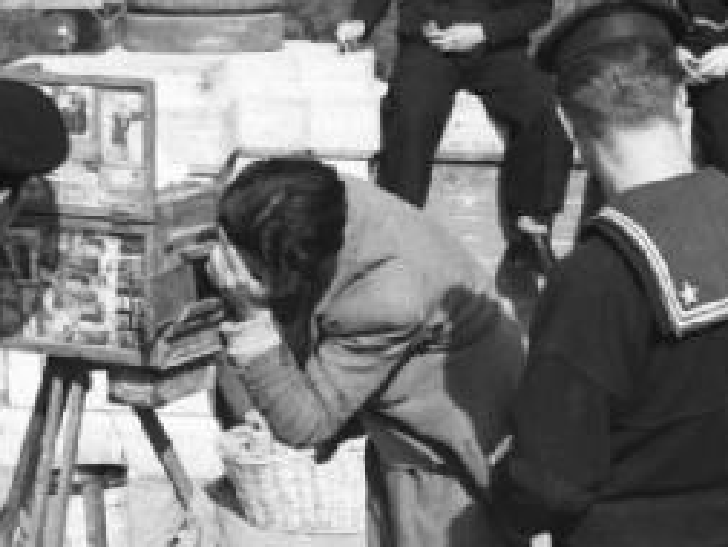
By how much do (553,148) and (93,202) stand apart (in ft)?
11.8

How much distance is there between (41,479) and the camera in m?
4.98

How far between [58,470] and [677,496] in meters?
1.81

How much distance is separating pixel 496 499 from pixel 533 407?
0.97 ft

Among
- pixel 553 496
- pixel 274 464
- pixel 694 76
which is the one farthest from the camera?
pixel 694 76

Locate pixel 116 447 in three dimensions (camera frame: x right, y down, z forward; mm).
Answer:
(-822, 578, 7625)

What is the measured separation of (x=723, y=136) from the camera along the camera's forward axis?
295 inches

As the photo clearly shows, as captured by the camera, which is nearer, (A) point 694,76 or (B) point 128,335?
(B) point 128,335

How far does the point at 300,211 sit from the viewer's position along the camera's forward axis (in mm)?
4039

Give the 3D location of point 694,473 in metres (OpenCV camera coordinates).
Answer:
(0.53, 0.32, 3.66)

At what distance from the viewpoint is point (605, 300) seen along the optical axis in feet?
11.6

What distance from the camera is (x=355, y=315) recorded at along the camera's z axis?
4.19 meters

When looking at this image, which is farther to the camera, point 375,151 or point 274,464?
point 375,151

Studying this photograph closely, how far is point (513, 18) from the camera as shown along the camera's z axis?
296 inches

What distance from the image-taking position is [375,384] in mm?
4226

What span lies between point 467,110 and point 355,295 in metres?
4.27

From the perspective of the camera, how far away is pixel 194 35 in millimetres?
8031

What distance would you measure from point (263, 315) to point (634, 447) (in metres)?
0.83

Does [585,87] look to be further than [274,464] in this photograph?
No

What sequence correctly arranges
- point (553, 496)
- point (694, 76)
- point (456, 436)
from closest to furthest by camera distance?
point (553, 496)
point (456, 436)
point (694, 76)

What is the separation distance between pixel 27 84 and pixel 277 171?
59 cm

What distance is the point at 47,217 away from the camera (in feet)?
15.7

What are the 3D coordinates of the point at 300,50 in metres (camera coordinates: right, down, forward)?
(-0.23, -0.83, 8.38)
